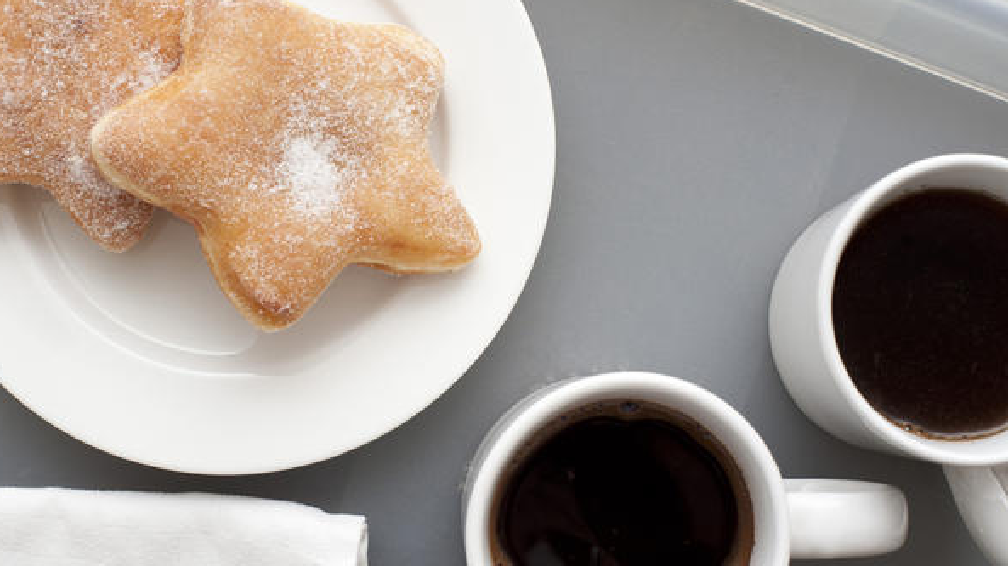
how far apart the spot at pixel column 402, row 97 and the cup handle at column 845, row 519
approximately 16.2 cm

Give the depth of the white ceramic coffee cup at column 770, row 556 relative to the camera.
approximately 39.4 cm

Distance from camera to the star shaped doughnut at column 289, row 148: does it exceed 50 cm? Return a boolean.
false

how far away is the cup handle at column 845, row 519 from the camera in this shot
approximately 39.5 cm

So how far is the star shaped doughnut at column 289, row 148 from the white ceramic coffee cup at column 770, row 556?
approximately 16.7 cm

Give the 3D distance separating the spot at pixel column 934, row 51 and the spot at pixel column 656, row 75.
approximately 8.4 cm

distance from camera to the spot at pixel column 656, row 75?
approximately 45.1 cm

Along the viewing direction, how far away is the spot at pixel column 934, row 51?
approximately 45.5 cm

